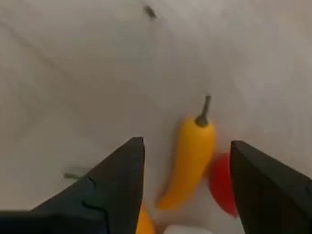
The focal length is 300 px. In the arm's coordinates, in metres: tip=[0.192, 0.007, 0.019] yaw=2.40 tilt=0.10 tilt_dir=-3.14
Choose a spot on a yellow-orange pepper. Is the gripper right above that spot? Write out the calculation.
Yellow-orange pepper: at (187, 161)
Going straight down, the gripper lands at: (181, 123)
Gap right in the picture ≈ 0.003 m
Gap up in the picture ≈ -0.016 m
Picture right, in the arm's axes = (cos(yaw), sin(yaw)) = (cos(2.40), sin(2.40)) = (-0.737, 0.675)
Picture up, in the arm's axes = (-sin(yaw), cos(yaw)) = (-0.675, -0.737)
Move = gap right * picture right + gap up * picture up = 0.003 * (-0.737, 0.675) + (-0.016) * (-0.675, -0.737) = (0.009, 0.014) m
Goal = tip + move = (0.192, 0.007) + (0.009, 0.014) = (0.201, 0.021) m
Length of the move = sqrt(0.009^2 + 0.014^2) = 0.017 m
Lined up (within 0.02 m)? 0.017 < 0.02, so yes
